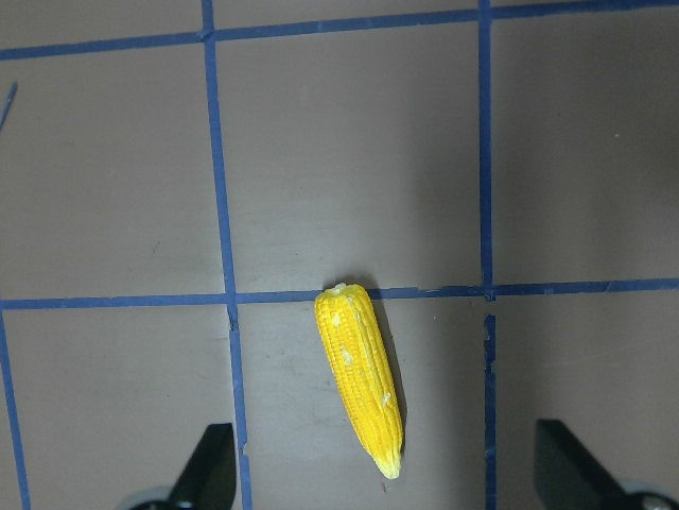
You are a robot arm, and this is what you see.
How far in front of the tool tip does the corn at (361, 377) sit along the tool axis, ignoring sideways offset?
24.4 cm.
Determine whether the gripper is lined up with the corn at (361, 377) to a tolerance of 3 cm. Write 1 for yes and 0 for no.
0
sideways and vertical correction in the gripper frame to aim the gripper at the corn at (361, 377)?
Right 0.1 cm, then down 7.1 cm.
